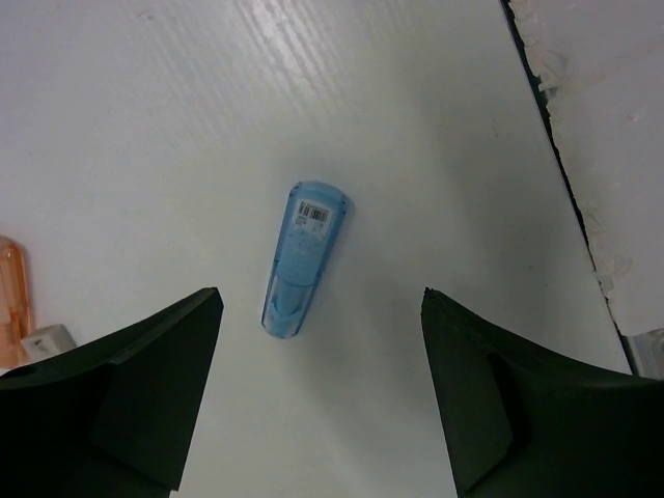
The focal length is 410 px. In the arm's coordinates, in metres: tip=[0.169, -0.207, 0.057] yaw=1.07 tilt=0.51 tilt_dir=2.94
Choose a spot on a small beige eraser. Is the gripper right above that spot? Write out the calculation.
Small beige eraser: pixel (52, 341)
Going straight down, the gripper lands at: (339, 245)
Offset right in the image ≈ -0.167 m
Offset up in the image ≈ -0.063 m
Image right, in the arm's axes = (cos(yaw), sin(yaw)) = (cos(1.07), sin(1.07)) = (0.480, 0.877)
Image up, in the arm's axes = (-sin(yaw), cos(yaw)) = (-0.877, 0.480)
Move = offset right × image right + offset up × image up = -0.167 × (0.480, 0.877) + (-0.063) × (-0.877, 0.480) = (-0.025, -0.177) m
Target = tip + move = (0.169, -0.207) + (-0.025, -0.177) = (0.144, -0.384) m
Distance to move = √((-0.025)² + (-0.177)²) = 0.179 m
Lined up (within 0.02 m)? 0.179 ≥ 0.02, so no
